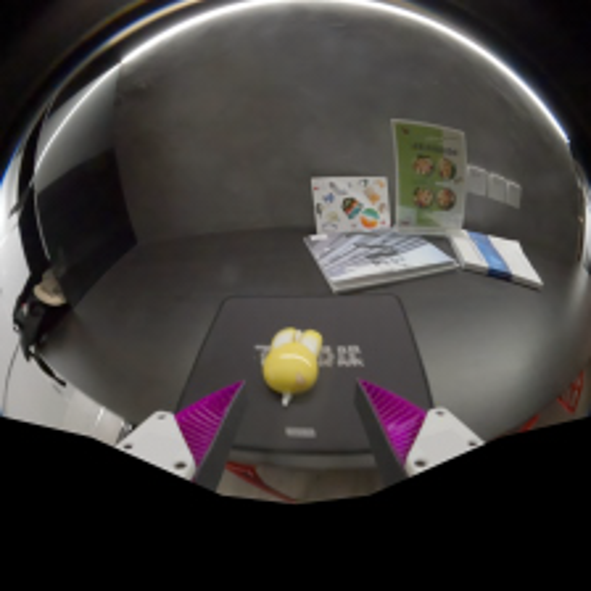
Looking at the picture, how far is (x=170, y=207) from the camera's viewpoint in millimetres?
661

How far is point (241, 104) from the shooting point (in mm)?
454

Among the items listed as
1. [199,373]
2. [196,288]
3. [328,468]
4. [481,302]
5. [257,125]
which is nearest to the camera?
[328,468]

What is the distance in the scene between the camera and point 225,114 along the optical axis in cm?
47.5

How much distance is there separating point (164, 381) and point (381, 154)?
2.265ft

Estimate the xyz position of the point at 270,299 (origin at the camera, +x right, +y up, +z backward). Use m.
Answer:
(-0.043, -0.008, -0.393)

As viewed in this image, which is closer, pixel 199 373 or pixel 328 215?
pixel 199 373

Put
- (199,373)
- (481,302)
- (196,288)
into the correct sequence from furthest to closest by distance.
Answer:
(196,288) → (481,302) → (199,373)

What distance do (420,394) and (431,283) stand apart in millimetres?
250

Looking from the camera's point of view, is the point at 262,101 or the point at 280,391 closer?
the point at 280,391

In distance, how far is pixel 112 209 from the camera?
2.773 ft

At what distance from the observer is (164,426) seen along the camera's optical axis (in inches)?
3.25

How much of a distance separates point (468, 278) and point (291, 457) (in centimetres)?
47.7

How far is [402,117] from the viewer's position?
425mm

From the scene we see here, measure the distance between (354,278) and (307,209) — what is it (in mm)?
332

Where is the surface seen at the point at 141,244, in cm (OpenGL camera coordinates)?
(-61.8, 20.2, -75.3)

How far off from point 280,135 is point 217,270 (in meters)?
0.395

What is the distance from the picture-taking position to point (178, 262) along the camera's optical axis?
0.559 m

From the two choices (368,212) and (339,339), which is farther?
(368,212)

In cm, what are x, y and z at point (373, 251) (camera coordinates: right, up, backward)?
(16.9, 9.3, -47.9)

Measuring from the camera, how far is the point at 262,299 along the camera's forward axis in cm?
39.5

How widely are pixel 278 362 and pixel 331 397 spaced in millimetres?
72

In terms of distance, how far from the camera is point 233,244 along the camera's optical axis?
1.985ft
